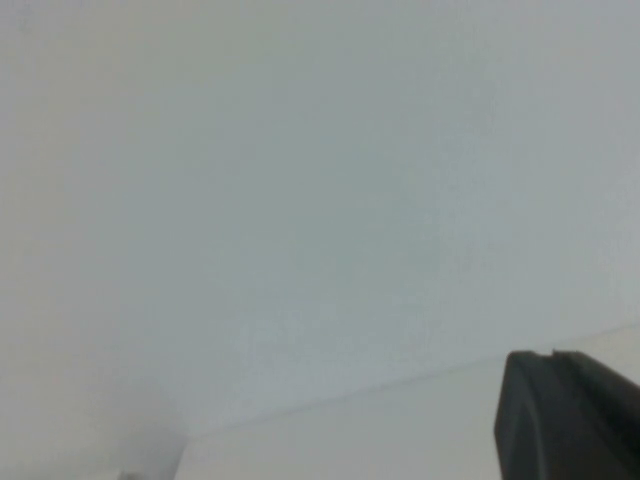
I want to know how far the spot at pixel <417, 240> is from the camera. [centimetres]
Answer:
56 centimetres
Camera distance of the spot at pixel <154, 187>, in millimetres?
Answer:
543 millimetres
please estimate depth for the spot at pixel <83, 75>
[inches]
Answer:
20 inches
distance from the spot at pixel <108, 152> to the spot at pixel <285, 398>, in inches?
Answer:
11 inches
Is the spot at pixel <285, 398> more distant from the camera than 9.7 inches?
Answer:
yes
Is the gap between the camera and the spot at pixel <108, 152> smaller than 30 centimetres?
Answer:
no
